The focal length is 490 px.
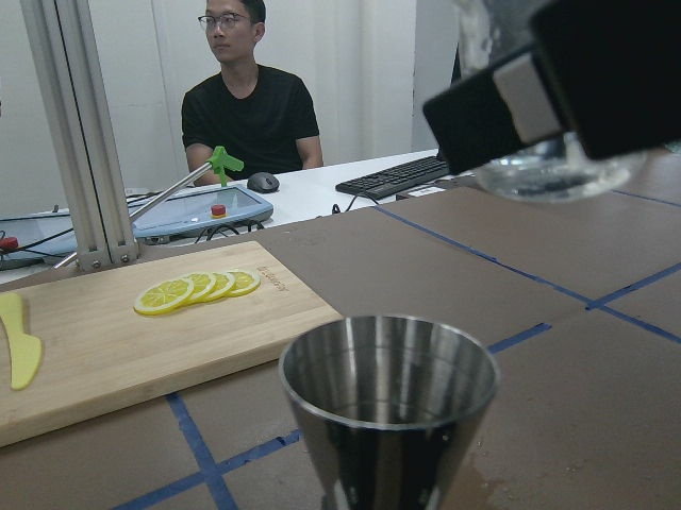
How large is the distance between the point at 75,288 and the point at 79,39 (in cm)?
25.8

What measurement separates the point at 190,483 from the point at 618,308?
0.423 metres

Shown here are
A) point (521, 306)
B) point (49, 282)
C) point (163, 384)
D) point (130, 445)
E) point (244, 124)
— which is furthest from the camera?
point (244, 124)

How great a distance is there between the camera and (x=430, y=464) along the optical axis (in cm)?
10.1

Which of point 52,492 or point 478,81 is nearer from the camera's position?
point 478,81

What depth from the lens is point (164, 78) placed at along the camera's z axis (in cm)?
232.3

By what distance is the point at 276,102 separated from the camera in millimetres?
1713

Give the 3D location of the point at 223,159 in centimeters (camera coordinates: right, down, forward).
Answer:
(-29.5, -24.7, 124.8)

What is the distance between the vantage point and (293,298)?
48.7 centimetres

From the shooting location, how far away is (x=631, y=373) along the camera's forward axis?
39.5 cm

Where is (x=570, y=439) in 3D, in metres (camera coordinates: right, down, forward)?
(0.154, 0.122, 0.331)

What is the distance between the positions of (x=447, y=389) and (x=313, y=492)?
205 millimetres

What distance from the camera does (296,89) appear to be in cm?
172.6

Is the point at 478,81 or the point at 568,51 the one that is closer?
the point at 568,51

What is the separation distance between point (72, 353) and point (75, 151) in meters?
0.246

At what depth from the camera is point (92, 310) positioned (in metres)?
0.472

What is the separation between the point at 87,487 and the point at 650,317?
19.40 inches

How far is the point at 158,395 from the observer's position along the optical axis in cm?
37.6

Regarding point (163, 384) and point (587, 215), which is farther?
point (587, 215)

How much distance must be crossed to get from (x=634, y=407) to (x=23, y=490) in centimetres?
41.3

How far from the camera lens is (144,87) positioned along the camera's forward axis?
7.517ft

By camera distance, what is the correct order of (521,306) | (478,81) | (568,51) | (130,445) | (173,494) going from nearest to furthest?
(568,51)
(478,81)
(173,494)
(130,445)
(521,306)

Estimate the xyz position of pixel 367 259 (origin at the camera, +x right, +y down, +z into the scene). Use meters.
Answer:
(0.033, 0.003, 0.616)
